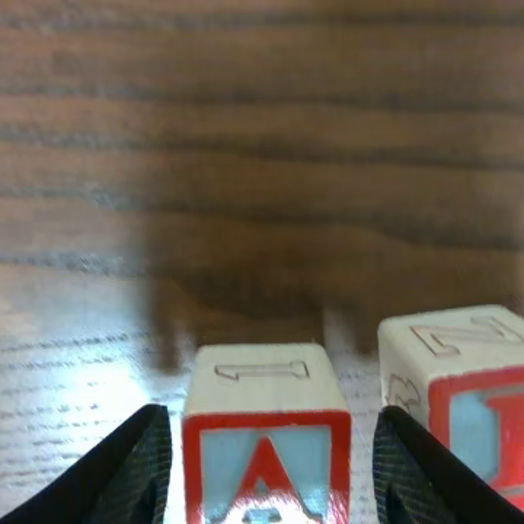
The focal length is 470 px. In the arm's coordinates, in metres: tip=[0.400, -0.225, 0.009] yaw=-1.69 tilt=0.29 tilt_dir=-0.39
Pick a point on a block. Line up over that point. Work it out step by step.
Block: at (267, 412)
Where the gripper would land: (263, 429)
Gap right in the image: about -0.001 m
Gap up in the image: about 0.010 m
Image right, in the arm's axes = (cos(yaw), sin(yaw)) = (cos(-1.69), sin(-1.69)) = (-0.119, -0.993)
Image up, in the arm's axes = (-sin(yaw), cos(yaw)) = (0.993, -0.119)
Move = gap right * image right + gap up * image up = -0.001 * (-0.119, -0.993) + 0.010 * (0.993, -0.119) = (0.010, 0.000) m
Goal = tip + move = (0.400, -0.225) + (0.010, 0.000) = (0.410, -0.225) m
Length of the move = sqrt(0.010^2 + 0.000^2) = 0.010 m
Lined up to begin with (within 0.02 m)? 0.010 < 0.02, so yes
